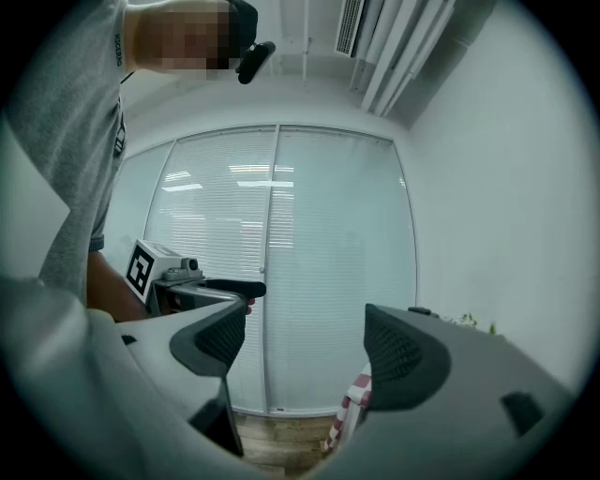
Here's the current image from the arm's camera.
Input: depth of the surface at (369,219)
Answer in millimeters.
Output: 902
Input: depth of the surface at (398,193)
Answer in millimeters.
Output: 953
Input: depth of the surface at (295,152)
Answer in millimeters.
Output: 971
